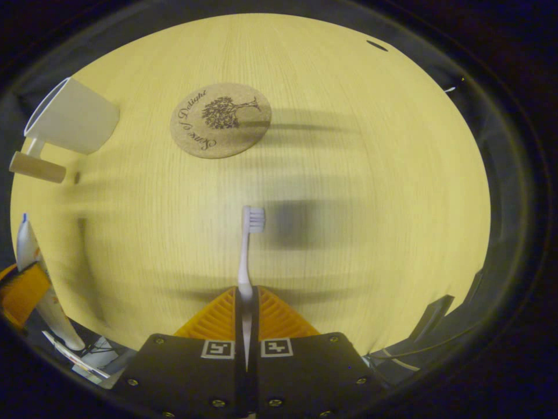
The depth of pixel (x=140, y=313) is 0.12 m.
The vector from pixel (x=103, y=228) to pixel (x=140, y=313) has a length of 0.11 m.
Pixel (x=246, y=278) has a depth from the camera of 0.14 m.
